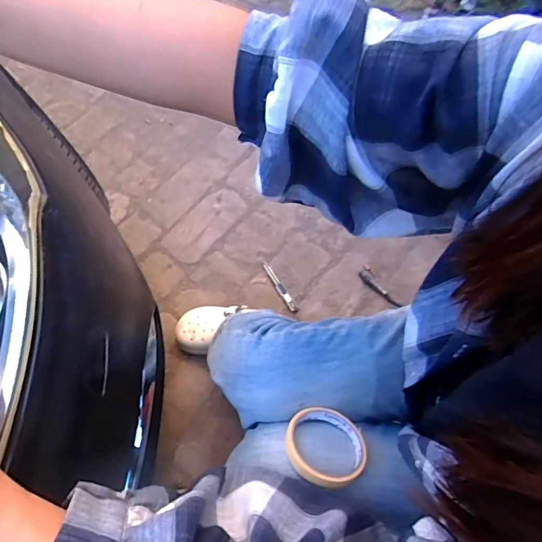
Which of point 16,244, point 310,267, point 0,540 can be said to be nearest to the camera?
point 0,540

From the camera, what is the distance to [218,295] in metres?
1.003

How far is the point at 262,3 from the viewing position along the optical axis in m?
1.417

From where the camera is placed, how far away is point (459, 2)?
4.318ft

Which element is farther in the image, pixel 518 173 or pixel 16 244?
pixel 16 244

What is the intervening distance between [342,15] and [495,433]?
261 mm

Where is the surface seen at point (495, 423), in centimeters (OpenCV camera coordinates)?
(12.5, 8.5, 22.9)

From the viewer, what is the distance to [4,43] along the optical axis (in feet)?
0.988

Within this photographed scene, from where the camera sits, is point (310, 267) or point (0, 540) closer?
point (0, 540)

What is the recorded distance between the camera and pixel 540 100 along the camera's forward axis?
0.742 ft

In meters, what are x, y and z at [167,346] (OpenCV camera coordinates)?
(-0.234, 0.171, 0.958)

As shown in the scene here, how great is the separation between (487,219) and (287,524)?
0.282m

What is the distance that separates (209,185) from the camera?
44.01 inches

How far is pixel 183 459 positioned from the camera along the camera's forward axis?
862mm

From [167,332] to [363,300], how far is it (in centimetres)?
45.8

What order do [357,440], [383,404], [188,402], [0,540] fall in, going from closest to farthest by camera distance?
[0,540] < [357,440] < [383,404] < [188,402]

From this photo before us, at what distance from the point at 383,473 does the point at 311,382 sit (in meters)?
0.126

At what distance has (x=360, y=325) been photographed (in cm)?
53.7

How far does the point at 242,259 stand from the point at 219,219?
0.125 m

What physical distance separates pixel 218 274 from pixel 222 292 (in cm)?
4.7

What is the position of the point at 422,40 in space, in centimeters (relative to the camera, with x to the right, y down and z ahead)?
(9.3, -14.0, 26.3)

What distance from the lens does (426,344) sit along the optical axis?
0.348 metres

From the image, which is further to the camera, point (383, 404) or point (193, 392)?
point (193, 392)
